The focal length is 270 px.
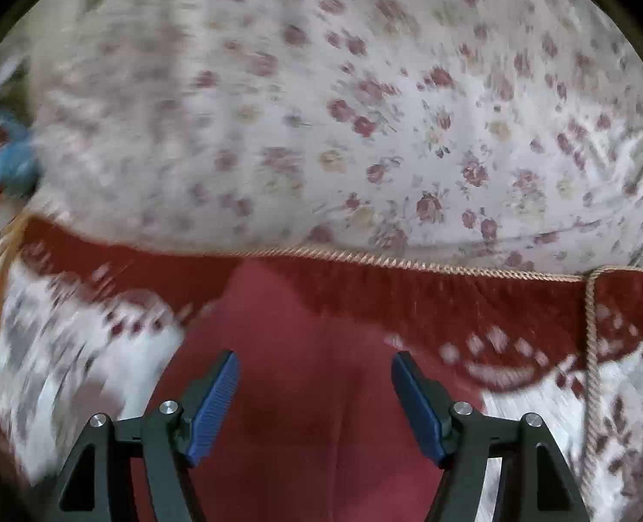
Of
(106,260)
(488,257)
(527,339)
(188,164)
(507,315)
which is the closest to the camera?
(527,339)

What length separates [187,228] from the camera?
0.318 meters

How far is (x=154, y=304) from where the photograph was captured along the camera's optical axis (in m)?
0.266

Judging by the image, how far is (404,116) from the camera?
8.64 inches

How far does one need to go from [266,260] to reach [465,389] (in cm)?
24.2

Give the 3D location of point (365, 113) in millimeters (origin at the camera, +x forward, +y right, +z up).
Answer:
(226, 43, 144)

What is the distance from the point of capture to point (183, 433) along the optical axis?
0.059 meters

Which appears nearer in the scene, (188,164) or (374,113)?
(374,113)

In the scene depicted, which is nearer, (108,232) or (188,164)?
(188,164)

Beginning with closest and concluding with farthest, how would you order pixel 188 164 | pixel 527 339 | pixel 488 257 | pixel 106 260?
pixel 527 339, pixel 488 257, pixel 188 164, pixel 106 260

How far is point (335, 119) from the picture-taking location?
0.763ft

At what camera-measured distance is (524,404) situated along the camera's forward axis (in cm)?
15.1

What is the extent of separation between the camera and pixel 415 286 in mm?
259

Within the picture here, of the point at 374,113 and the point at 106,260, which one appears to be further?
the point at 106,260

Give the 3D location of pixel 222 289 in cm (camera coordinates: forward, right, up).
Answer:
(27.8, -11.0, -3.0)

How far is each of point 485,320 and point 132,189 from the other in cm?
48.3

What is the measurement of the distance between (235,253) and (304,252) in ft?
0.302

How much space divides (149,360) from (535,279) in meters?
0.429

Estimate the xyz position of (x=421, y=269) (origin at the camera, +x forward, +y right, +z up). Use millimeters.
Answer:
(268, 106, -8)

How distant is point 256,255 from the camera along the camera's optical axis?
0.308 m

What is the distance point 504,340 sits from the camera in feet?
0.662

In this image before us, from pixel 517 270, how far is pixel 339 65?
291 mm

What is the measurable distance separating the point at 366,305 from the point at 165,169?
29.8 cm
